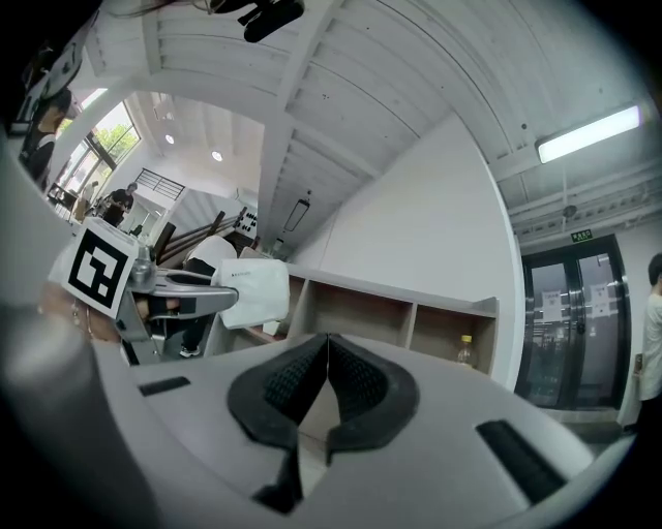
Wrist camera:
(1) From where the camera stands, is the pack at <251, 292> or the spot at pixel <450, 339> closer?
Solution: pack at <251, 292>
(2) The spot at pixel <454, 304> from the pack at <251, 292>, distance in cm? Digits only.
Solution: 50
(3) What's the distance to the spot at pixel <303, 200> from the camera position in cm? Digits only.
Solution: 217
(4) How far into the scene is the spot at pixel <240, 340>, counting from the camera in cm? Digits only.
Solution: 57
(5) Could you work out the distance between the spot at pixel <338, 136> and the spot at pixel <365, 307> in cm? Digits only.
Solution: 174
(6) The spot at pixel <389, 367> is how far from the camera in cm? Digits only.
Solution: 6
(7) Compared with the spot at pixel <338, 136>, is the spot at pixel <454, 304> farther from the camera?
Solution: no
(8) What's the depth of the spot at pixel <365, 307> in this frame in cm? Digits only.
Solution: 52
